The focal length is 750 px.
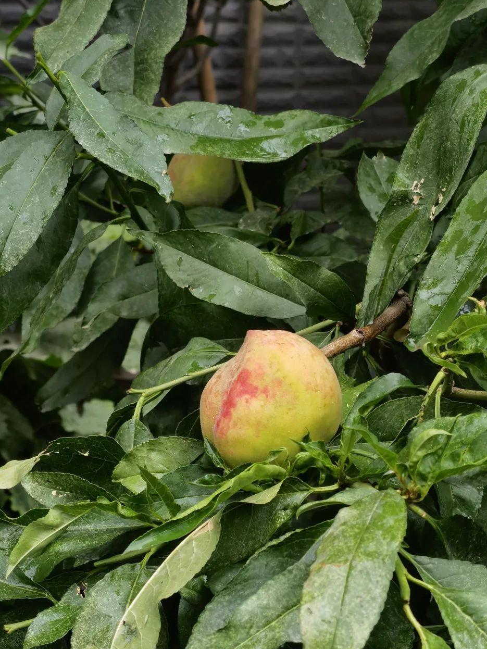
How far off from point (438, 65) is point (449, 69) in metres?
0.01

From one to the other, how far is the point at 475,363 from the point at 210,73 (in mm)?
1133

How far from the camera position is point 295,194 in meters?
0.79

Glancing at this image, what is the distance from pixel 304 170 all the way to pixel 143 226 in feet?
0.69

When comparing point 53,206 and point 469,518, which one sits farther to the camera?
point 53,206

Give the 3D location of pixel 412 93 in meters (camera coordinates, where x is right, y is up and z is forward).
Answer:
(0.17, 0.24, 0.77)

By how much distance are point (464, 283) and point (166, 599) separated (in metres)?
0.27

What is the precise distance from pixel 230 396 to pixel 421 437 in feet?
0.41

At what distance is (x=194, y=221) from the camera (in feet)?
2.57

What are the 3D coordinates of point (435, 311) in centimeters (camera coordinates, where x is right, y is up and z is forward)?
(12, 1, 46)

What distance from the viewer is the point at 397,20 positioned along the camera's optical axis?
6.45 feet

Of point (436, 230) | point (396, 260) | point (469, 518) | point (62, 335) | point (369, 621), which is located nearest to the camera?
point (369, 621)

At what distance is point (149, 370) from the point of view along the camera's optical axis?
1.94 feet

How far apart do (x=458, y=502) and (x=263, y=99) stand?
70.0 inches

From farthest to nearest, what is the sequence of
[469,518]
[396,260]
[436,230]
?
[436,230]
[396,260]
[469,518]

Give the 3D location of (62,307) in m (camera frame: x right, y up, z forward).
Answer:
(-0.18, 0.02, 0.75)

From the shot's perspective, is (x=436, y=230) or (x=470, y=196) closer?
(x=470, y=196)

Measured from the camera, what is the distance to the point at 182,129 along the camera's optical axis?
1.74 ft

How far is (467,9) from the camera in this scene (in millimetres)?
614

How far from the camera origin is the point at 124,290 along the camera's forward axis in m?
0.75

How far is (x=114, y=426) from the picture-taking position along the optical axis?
0.56 m

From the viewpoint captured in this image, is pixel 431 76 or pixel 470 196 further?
pixel 431 76

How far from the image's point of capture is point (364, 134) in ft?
6.76
